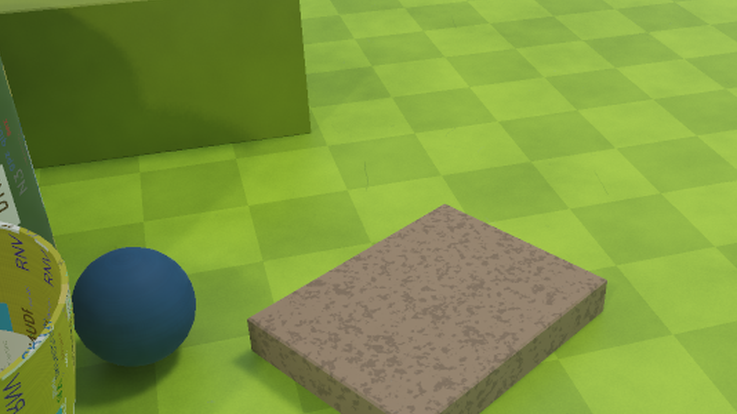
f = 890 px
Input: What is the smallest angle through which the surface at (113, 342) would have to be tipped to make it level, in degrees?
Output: 88
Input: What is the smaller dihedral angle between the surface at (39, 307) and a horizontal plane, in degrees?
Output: 78
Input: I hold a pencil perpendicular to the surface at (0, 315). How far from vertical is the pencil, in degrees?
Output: 78
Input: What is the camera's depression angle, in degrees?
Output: 32
